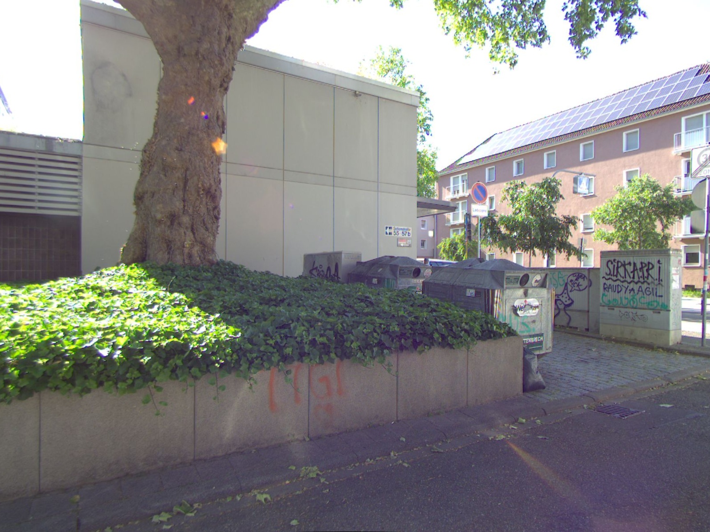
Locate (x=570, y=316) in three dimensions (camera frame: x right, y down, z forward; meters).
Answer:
(5.24, 1.18, 10.63)

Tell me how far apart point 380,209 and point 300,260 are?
14.5ft

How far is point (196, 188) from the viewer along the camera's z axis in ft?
22.6

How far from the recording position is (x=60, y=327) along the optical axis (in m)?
3.29

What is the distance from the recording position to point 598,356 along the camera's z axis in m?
7.67

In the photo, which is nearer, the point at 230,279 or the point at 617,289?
the point at 230,279

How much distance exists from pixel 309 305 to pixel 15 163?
341 inches

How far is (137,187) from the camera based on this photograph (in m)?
6.74

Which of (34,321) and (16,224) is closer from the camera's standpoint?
(34,321)

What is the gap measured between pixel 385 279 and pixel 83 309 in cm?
518

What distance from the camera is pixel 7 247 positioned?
10.1 meters

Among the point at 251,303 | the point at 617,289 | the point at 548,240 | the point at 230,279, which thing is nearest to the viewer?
the point at 251,303

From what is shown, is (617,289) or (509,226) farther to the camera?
(509,226)

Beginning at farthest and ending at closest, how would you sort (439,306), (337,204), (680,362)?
(337,204)
(680,362)
(439,306)

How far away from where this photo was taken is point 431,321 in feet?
16.0

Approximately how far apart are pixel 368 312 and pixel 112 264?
397 cm

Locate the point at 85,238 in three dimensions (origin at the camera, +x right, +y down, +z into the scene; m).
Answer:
(-6.26, -0.61, 10.13)

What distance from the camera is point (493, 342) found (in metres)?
5.26

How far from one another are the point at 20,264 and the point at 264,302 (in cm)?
859

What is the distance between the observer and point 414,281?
336 inches

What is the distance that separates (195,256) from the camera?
6.96 metres

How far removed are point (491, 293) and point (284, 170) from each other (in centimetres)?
833

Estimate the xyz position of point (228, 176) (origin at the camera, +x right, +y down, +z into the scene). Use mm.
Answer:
(-3447, -2341, 11885)
